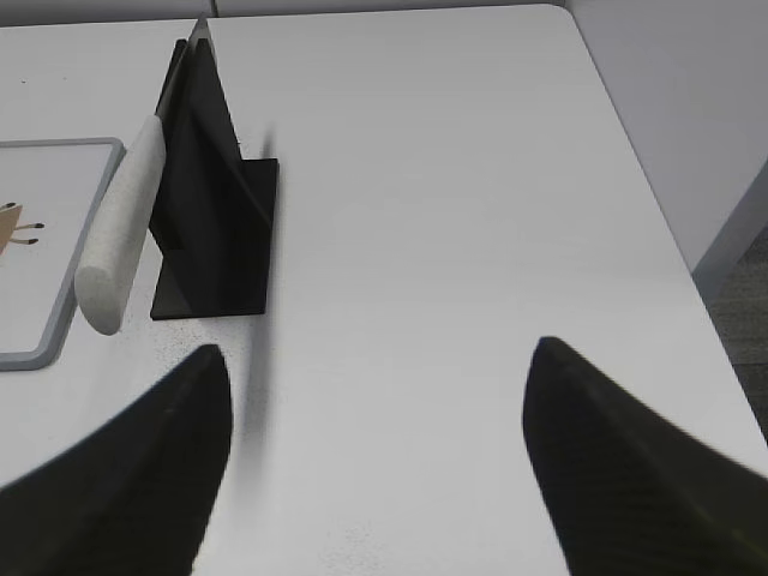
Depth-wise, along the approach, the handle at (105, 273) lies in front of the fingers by 0.130 m.
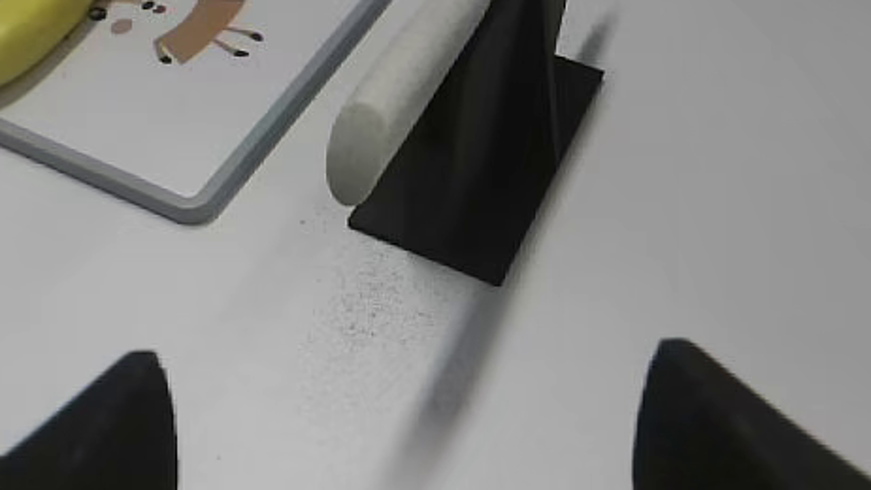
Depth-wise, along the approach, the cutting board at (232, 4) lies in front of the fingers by 0.419 m.
